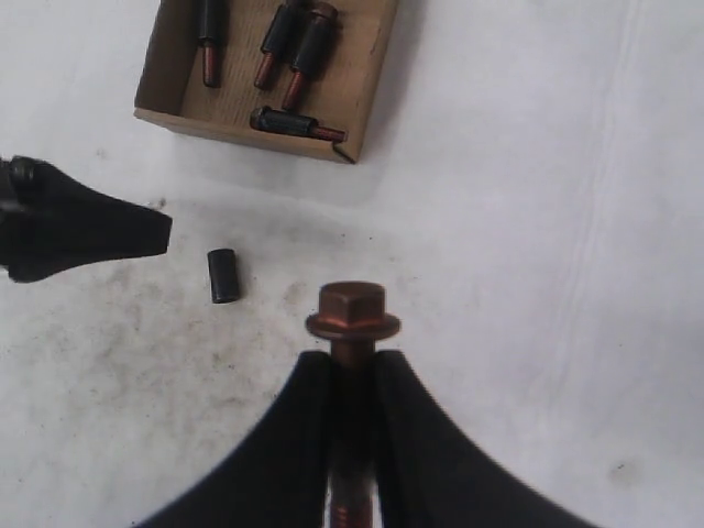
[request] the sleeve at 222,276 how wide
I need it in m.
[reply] Probably around 0.018 m.
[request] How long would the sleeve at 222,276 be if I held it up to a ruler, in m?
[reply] That's around 0.037 m.
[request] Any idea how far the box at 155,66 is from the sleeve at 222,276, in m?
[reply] Close to 0.157 m.
